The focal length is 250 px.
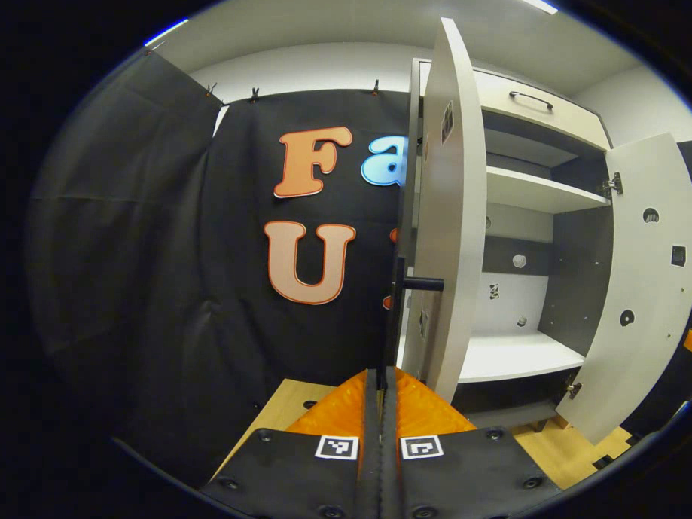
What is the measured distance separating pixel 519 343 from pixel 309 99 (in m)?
1.309

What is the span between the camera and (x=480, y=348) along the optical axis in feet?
1.746

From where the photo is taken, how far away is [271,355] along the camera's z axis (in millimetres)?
945

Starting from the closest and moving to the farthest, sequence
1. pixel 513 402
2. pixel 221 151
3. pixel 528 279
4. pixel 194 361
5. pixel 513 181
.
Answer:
pixel 513 181 → pixel 513 402 → pixel 528 279 → pixel 194 361 → pixel 221 151

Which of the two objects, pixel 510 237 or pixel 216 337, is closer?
pixel 510 237

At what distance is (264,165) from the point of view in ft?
2.814

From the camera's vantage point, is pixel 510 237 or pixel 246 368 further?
pixel 246 368

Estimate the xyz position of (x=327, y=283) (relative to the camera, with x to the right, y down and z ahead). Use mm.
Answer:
(-69, 98, 861)

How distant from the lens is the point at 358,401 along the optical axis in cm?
9.9

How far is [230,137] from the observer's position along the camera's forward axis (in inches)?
33.34

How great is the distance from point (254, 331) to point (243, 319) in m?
0.073

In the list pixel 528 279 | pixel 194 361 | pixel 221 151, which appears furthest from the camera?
pixel 221 151

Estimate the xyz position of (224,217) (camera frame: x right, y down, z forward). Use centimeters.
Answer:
(-49.9, -19.0, 87.6)

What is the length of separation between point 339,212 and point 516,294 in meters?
0.684

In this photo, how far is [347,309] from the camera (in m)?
0.865

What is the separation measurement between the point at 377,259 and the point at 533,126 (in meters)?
0.672

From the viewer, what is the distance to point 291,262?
34.28 inches

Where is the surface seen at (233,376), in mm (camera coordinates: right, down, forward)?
(-527, 589, 890)

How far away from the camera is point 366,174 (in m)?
0.805

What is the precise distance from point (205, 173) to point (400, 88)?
37.26 inches

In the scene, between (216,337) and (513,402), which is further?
(216,337)

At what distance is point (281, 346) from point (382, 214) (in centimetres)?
72.2

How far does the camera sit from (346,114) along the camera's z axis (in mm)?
815
